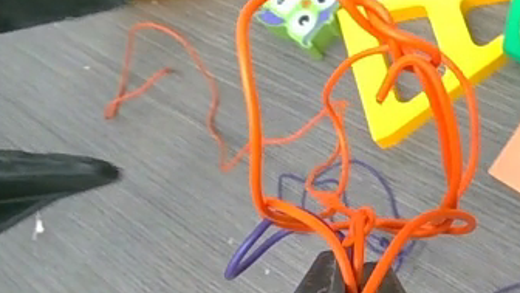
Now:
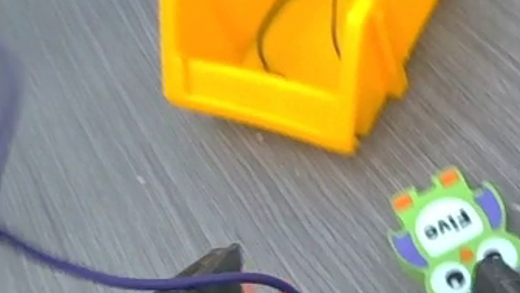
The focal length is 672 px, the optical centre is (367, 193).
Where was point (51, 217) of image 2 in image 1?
[39, 119]
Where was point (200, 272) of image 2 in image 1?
on the gripper
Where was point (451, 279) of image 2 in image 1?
[301, 22]
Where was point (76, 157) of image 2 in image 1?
[37, 75]
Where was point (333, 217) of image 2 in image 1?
[222, 28]
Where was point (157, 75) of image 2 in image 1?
out of view
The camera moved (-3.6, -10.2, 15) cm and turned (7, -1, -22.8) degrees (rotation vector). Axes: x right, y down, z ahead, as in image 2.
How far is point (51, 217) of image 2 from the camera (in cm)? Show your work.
In image 1: (39, 119)
Lens distortion: small
With the camera's turn undone = (39, 119) rotated by (-7, 1, 22.8) degrees = (95, 84)
Parallax in y = 84 - 217 = -133 px
Pixels from centre = 84 - 193 = -109 px
Depth = (focal length × move down - pixels from centre × move ahead) / parallax = (672 × (-10.2) - (-109) × 15) / (-133) = (-6854.4 - (-1635)) / (-133) = -5219.4 / (-133) = 39.2 cm
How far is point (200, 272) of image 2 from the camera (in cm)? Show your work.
In image 1: it moves with the camera, so can't triangulate
Depth by eye ≈ 12.7 cm
